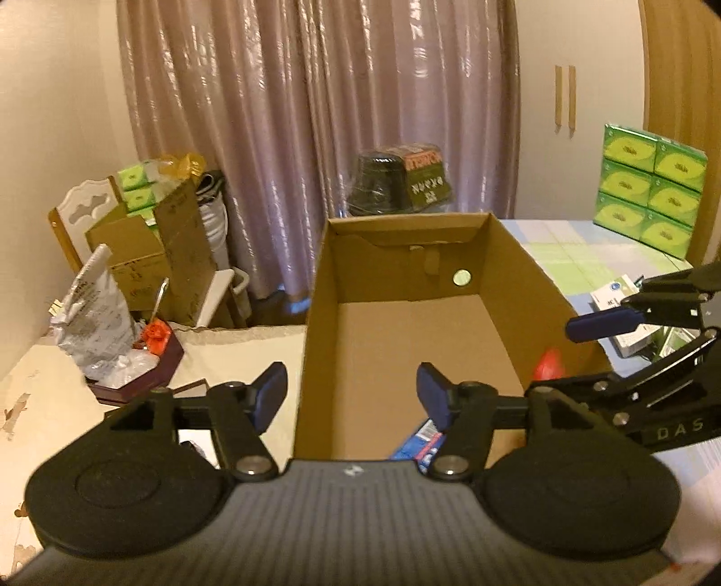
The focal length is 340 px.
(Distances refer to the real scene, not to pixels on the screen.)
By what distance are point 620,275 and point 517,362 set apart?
351 millimetres

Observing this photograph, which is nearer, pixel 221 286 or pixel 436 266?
pixel 436 266

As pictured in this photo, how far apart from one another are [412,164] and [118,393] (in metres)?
0.804

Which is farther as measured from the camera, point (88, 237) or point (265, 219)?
point (265, 219)

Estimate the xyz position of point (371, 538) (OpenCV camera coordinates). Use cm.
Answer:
(0.3, 4.0, 4.2)

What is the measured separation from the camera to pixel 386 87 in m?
1.246

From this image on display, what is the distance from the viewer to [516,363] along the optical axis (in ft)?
1.110

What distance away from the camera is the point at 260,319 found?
5.293 ft

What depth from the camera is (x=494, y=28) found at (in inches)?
40.50

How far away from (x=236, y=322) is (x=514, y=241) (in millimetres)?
1261

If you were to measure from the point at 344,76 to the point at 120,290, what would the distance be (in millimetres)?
1168

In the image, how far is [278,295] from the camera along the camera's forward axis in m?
1.747

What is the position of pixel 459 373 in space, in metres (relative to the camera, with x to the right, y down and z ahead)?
(0.117, 0.096, 0.353)

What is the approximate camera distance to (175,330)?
88.6 centimetres

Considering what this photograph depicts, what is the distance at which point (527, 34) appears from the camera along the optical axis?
3.058 ft

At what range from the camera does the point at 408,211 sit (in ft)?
1.661

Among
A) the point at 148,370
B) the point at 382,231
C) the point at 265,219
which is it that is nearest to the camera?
the point at 382,231

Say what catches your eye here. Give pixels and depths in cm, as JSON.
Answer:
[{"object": "blue-and-white packet", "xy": [418, 440], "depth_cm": 25.5}, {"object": "pale checked cloth", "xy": [572, 252], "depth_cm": 55.0}, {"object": "open cardboard box", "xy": [397, 288], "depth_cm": 45.6}]
